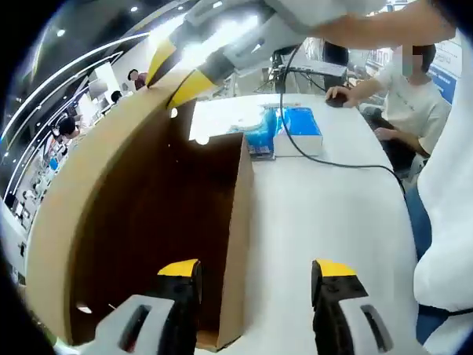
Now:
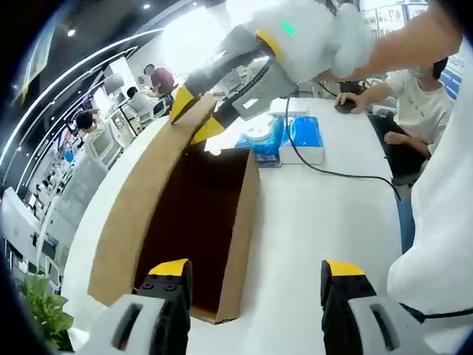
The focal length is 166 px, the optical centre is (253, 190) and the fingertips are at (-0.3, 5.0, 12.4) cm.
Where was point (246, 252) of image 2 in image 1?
[243, 258]
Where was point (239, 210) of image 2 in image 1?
[235, 205]
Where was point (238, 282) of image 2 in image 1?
[237, 296]
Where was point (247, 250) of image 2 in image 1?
[245, 255]
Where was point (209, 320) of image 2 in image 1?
[209, 348]
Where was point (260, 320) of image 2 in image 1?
[265, 338]
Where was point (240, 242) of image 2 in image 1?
[239, 242]
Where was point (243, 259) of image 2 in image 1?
[242, 266]
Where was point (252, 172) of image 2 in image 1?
[247, 161]
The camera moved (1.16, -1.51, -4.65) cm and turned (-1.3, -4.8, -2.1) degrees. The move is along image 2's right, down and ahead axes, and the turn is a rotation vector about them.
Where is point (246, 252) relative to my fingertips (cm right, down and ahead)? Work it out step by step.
Match in image 1: (243, 258)
Lens distortion: small
With the camera's turn undone = (243, 258) rotated by (1.3, 4.8, 2.1) degrees = (255, 253)
Disparity in x = 255 - 246 = 9 px, too small to triangulate
Estimated depth ≈ 26.6 cm
Right of the camera ≈ -1.2 cm
Down from the camera ≈ 10.5 cm
From the fingertips = (right, down, depth) - fingertips = (-1.2, 10.5, 26.6) - (-0.3, 5.0, 12.4) = (-0.9, 5.5, 14.2) cm
If I closed now, would that point be between the fingertips? no
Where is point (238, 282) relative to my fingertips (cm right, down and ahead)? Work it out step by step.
Match in image 1: (237, 296)
Lens distortion: too large to triangulate
Estimated depth ≈ 22.5 cm
Right of the camera ≈ -2.3 cm
Down from the camera ≈ 14.1 cm
From the fingertips = (right, down, depth) - fingertips = (-2.3, 14.1, 22.5) - (-0.3, 5.0, 12.4) = (-2.0, 9.1, 10.1) cm
If I closed now, would that point be between the fingertips? no
